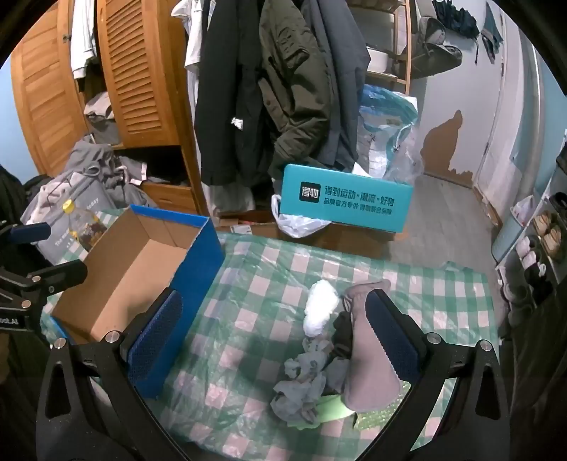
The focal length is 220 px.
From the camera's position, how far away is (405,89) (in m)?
0.511

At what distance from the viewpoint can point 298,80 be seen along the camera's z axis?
441mm

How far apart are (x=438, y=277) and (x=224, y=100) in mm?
684

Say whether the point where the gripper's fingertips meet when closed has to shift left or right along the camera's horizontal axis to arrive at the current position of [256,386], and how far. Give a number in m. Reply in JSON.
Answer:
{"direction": "left", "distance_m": 0.029}

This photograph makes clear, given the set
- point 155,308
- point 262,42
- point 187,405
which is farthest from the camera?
point 262,42

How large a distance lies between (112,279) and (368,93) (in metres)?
0.750

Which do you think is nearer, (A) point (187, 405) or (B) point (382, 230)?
(A) point (187, 405)

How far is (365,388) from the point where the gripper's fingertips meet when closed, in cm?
20.4

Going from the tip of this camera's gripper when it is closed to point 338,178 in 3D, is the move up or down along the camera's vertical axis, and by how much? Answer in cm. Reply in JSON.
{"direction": "up", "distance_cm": 16.1}

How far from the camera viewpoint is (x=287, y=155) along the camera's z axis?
0.515 metres

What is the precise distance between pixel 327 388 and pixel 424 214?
3.883 feet

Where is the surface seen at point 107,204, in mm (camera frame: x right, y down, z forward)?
(-610, -91, 627)

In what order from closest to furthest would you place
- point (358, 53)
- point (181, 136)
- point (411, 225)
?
point (358, 53), point (181, 136), point (411, 225)

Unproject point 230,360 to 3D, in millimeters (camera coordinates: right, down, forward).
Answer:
(-68, 200, 287)

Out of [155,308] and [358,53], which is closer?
[155,308]

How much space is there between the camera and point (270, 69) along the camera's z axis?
500mm

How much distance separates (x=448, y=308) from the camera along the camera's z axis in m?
0.310

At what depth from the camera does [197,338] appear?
306 millimetres

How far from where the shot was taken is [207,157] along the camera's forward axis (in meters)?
0.622

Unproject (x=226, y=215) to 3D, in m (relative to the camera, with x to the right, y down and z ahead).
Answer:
(-0.205, -0.058, 0.924)

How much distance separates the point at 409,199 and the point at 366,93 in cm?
29.9

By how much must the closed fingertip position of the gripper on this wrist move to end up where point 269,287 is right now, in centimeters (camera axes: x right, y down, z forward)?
(-1.1, 6.8, 25.3)

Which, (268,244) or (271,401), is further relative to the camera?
(268,244)

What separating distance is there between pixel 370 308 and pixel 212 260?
0.328m

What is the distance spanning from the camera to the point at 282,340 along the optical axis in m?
0.318

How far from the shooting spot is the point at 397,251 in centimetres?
88.6

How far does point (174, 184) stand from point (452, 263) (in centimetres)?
126.8
